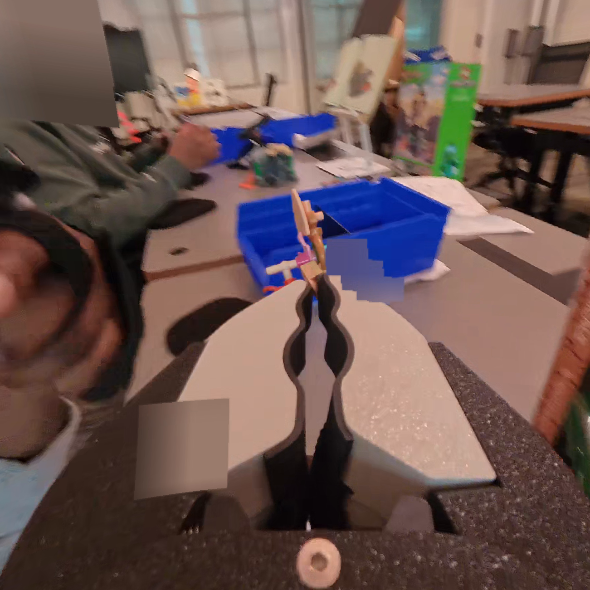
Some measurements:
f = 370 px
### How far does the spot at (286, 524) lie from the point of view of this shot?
About 279 millimeters.

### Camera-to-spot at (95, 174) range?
About 868 millimeters.

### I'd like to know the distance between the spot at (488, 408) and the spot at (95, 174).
About 973 millimeters.

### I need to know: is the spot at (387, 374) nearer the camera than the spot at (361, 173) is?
Yes.

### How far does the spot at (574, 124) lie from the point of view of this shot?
About 1638 millimeters.

